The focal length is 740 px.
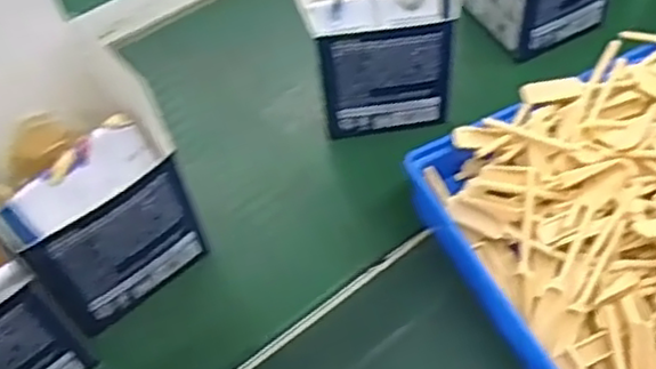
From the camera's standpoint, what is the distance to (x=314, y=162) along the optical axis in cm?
50.2

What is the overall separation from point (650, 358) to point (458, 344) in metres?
0.100

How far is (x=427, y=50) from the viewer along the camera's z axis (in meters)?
0.434

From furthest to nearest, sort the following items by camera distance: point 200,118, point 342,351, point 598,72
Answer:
1. point 200,118
2. point 598,72
3. point 342,351

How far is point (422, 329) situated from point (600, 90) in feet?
0.590

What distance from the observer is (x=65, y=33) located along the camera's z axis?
1.280ft

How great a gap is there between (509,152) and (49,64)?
0.797ft

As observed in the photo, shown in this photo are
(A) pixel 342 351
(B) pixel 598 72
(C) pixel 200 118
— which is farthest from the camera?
(C) pixel 200 118

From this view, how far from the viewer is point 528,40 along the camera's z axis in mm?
503

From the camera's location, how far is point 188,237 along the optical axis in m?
0.424

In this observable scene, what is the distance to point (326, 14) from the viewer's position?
0.419 m

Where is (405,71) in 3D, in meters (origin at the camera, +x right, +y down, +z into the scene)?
(0.048, -0.068, 0.446)

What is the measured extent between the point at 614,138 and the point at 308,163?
7.85 inches

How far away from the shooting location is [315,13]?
418 mm

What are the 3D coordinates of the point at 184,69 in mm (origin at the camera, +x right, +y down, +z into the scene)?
(-91, -75, 507)

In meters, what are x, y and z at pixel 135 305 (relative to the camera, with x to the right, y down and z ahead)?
(-0.104, 0.067, 0.425)

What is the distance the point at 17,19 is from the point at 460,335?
267mm

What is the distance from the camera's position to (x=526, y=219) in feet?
1.280

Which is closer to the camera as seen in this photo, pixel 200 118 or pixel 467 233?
pixel 467 233

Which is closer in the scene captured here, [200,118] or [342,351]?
[342,351]

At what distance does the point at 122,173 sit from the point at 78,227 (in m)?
0.038

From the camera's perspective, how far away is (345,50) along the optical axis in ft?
1.403
